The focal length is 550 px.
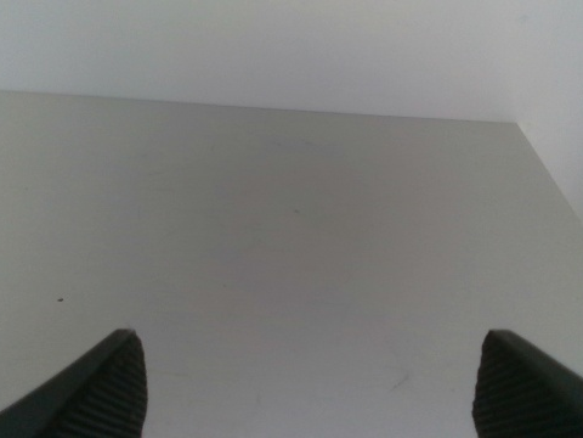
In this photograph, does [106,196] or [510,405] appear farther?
[106,196]

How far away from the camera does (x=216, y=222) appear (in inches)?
17.15

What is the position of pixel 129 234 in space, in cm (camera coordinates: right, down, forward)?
(-12.4, 1.2, 41.6)

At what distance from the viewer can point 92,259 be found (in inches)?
15.18

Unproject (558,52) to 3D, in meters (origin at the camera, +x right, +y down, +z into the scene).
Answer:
(0.285, -0.178, 0.600)

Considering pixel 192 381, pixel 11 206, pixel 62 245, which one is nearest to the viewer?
pixel 192 381

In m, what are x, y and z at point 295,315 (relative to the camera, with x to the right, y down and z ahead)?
(0.003, 0.061, 0.345)

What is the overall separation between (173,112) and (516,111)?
0.395 metres

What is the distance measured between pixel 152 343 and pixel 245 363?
5.7cm

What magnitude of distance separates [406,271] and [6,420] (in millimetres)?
334

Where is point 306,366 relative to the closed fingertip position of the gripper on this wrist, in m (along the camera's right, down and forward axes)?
(0.004, 0.050, 0.189)

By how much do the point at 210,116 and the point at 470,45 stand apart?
0.968 ft

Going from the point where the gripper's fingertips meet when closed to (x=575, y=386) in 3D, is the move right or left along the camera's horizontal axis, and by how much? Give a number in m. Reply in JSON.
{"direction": "right", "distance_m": 0.042}

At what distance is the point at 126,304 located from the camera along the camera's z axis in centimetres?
34.6

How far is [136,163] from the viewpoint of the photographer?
0.519m

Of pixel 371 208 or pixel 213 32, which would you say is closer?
pixel 371 208

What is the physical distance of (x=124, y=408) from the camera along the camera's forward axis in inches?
4.13

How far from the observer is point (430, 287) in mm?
376

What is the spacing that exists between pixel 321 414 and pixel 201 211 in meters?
0.219

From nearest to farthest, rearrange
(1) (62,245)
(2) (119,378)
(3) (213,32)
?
1. (2) (119,378)
2. (1) (62,245)
3. (3) (213,32)

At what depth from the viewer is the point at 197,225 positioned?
431 mm

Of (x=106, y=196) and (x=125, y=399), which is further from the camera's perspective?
(x=106, y=196)

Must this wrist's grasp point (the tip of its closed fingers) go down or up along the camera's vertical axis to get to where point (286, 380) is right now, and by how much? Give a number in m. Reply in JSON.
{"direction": "down", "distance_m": 0.055}

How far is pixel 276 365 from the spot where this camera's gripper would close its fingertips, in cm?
19.6

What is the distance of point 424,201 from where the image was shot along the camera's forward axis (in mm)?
481

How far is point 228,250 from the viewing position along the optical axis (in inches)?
15.92

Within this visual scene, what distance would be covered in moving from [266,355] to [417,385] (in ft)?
0.277
